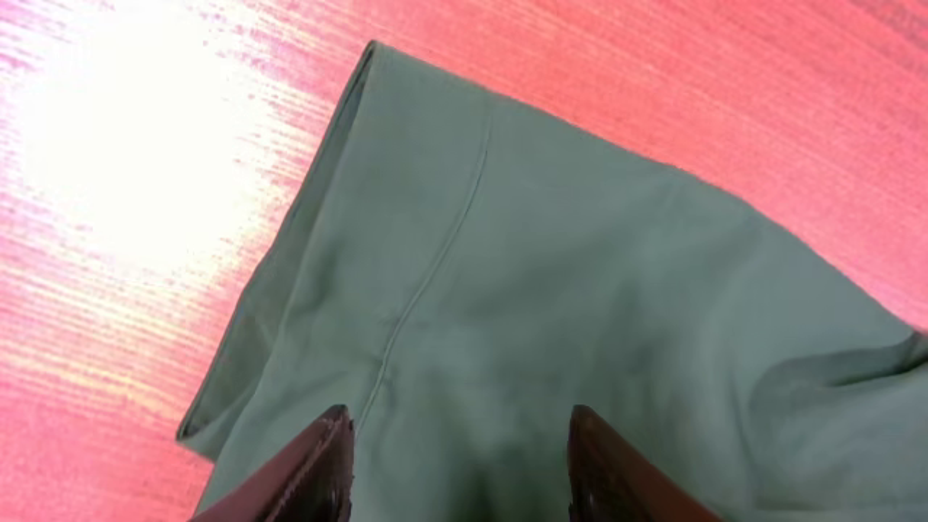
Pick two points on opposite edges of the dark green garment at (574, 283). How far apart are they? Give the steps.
True span ≈ 25.7 cm
Opposite edges: (250, 283), (851, 283)
Apparent span = 851 - 250 = 601 px
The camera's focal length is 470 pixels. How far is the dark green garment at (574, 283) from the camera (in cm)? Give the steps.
Distance from the camera = focal length · true span / apparent span = 470 · 25.7 / 601 = 20.1 cm
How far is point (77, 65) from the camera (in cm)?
15.8
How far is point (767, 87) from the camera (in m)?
0.211
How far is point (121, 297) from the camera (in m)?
0.164
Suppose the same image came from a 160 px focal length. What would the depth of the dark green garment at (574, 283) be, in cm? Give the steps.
Distance from the camera = focal length · true span / apparent span = 160 · 25.7 / 601 = 6.8 cm
